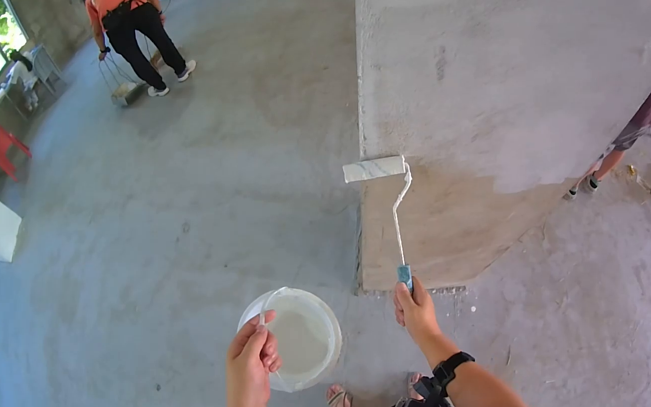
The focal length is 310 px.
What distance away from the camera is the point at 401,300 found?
19.02 inches

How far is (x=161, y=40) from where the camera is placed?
2.035 meters

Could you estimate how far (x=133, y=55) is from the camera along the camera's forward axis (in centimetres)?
202.7

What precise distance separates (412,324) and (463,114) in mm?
340

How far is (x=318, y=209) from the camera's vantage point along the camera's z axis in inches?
65.55

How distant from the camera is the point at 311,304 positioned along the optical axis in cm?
52.5

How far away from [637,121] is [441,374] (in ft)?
4.938

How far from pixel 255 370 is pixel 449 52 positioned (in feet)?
1.479

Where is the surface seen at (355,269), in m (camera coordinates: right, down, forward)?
(0.139, 0.315, 1.452)

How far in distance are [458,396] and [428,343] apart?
0.340 feet

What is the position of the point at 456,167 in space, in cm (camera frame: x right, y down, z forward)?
(23.4, -6.7, 52.2)

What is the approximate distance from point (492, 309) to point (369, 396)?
28.38 inches

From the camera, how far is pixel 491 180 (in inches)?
21.69

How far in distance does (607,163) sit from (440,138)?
6.128ft

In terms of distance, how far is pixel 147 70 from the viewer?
2210 millimetres

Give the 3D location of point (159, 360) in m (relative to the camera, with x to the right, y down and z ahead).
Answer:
(-0.935, 0.827, 1.346)

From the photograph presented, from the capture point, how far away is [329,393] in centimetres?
118.6

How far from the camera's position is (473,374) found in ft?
1.143
